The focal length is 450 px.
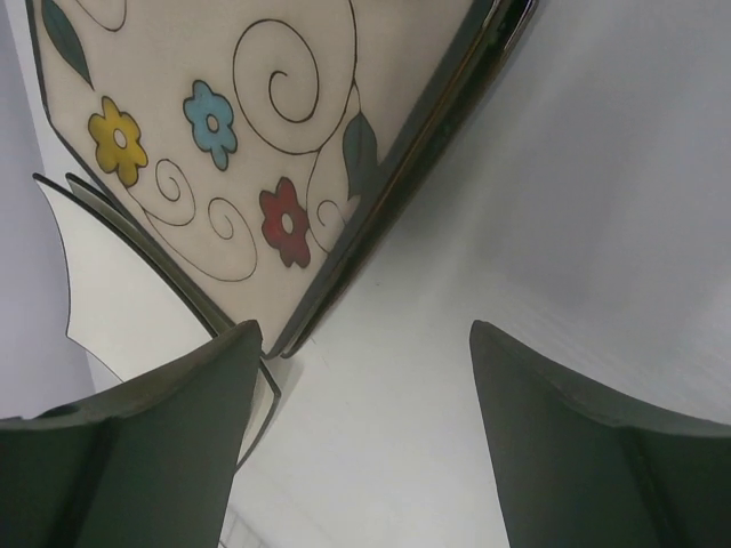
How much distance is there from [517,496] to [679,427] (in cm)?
5.1

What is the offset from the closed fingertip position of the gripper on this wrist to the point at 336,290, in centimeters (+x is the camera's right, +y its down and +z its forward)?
(-1.2, -1.3, 4.7)

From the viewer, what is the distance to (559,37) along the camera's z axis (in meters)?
0.123

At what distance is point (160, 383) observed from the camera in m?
0.092

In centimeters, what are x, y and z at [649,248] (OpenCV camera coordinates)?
(8.6, -1.0, 13.5)

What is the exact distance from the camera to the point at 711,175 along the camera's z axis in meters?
0.118

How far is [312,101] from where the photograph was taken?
0.164m

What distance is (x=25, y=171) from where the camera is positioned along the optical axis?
15.65 inches

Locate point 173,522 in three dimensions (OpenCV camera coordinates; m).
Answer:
(-0.038, 0.047, 0.086)

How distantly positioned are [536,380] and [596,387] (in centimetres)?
1.2

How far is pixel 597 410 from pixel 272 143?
0.158 metres

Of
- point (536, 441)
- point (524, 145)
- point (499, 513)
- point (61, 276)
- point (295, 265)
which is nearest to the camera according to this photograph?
point (536, 441)

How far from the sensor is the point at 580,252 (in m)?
0.148

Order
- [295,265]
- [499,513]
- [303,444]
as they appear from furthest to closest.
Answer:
[303,444] > [499,513] > [295,265]

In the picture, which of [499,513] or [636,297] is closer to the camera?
[636,297]

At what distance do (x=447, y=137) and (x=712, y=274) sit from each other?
0.286 feet

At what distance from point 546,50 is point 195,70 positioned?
146 mm

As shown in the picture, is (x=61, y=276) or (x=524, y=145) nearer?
(x=524, y=145)

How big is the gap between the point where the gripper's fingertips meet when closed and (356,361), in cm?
10.0

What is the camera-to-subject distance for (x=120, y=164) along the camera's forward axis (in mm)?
255

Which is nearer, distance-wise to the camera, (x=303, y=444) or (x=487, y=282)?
(x=487, y=282)

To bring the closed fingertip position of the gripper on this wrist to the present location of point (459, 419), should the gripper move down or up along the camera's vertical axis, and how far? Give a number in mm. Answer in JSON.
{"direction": "down", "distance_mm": 51}

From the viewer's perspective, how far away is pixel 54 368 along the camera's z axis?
583mm

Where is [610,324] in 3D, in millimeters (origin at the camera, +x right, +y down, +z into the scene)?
(84, 15, 153)

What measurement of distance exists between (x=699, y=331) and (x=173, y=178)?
24.2cm

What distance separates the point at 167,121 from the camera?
0.221 meters

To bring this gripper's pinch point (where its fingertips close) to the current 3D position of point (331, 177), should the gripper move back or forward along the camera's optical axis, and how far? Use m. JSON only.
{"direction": "forward", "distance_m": 0.020}
